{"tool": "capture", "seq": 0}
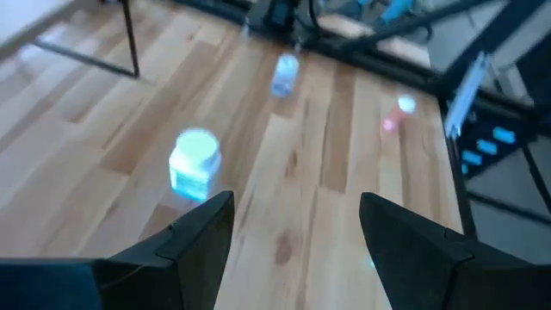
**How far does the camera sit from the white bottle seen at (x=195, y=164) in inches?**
10.5 inches

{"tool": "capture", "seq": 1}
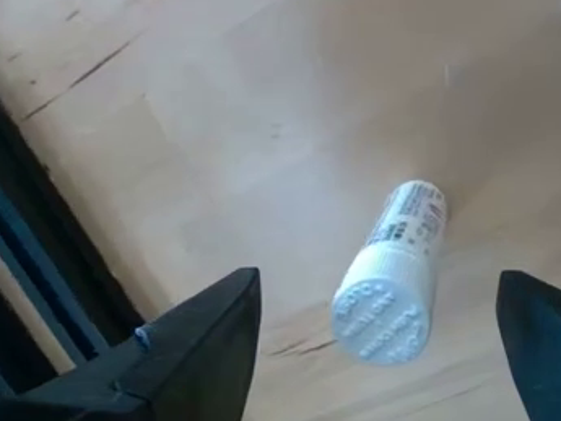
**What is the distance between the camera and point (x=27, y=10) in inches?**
7.3 inches

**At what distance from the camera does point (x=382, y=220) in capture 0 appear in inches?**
3.5 inches

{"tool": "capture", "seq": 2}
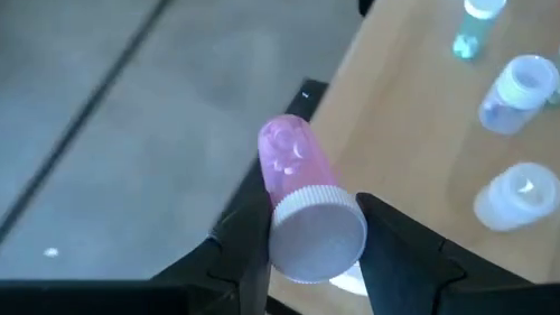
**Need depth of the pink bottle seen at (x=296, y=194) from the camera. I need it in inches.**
3.5 inches

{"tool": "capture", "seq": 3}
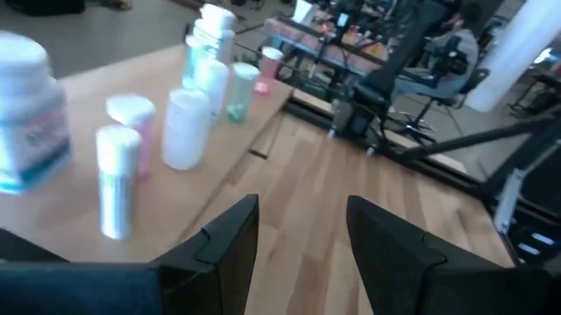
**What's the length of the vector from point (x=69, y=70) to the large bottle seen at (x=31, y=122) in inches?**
89.2 inches

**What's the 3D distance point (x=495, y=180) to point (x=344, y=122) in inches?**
15.1 inches

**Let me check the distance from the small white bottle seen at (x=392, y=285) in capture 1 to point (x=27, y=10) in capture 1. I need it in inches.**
6.3 inches

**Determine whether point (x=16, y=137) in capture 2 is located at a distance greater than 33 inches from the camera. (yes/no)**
Yes

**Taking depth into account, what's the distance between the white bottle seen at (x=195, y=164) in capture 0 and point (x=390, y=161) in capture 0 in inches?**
12.1 inches

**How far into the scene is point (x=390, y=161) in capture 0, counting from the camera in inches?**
17.1 inches

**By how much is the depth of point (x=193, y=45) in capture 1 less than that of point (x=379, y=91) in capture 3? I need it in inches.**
18.8 inches

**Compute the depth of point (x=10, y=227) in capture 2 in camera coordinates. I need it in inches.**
59.4 inches

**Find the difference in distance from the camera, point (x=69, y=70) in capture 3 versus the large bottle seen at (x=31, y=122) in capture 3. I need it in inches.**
69.1 inches

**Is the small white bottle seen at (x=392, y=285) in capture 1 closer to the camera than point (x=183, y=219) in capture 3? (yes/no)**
Yes

